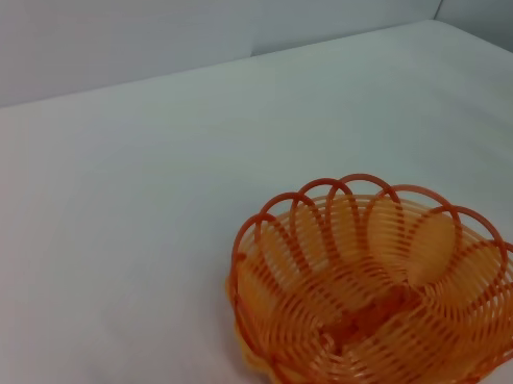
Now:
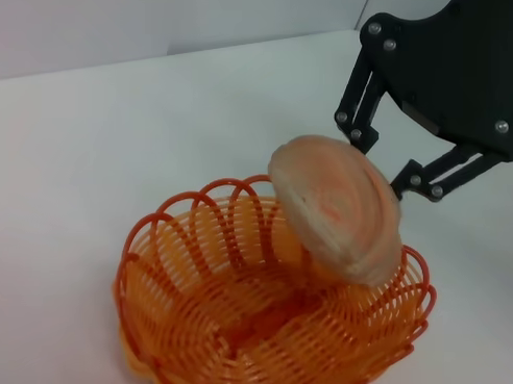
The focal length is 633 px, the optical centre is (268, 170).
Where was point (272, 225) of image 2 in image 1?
[367, 223]
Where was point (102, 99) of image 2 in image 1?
[194, 102]
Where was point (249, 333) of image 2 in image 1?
[352, 330]
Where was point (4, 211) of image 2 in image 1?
[115, 213]
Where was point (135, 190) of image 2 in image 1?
[231, 191]
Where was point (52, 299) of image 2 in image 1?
[165, 296]
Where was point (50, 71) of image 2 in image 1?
[144, 77]
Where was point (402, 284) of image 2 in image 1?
[504, 281]
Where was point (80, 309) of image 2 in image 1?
[191, 306]
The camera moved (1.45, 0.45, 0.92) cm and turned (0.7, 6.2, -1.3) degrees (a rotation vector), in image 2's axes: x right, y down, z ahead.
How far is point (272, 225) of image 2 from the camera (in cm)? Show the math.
Same point in image 1: (367, 223)
Lens distortion: small
Corrected for the turn = (367, 223) rotated by (-0.7, -6.2, 1.3) degrees = (297, 232)
Shift in x = 297 - 272 = 25 px
Pixels from centre = 297 - 268 = 29 px
Depth = (focal length × move right - pixels from centre × move ahead) / shift = (633 × 1.45 - 29 × 0.92) / 25 = (917.85 - 26.68) / 25 = 891.17 / 25 = 35.6 cm
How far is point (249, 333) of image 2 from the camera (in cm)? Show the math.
Same point in image 1: (352, 330)
Lens distortion: small
Corrected for the turn = (352, 330) rotated by (-0.7, -6.2, 1.3) degrees = (279, 338)
Shift in x = 279 - 249 = 30 px
Pixels from centre = 279 - 268 = 11 px
Depth = (focal length × move right - pixels from centre × move ahead) / shift = (633 × 1.45 - 11 × 0.92) / 30 = (917.85 - 10.12) / 30 = 907.73 / 30 = 30.3 cm
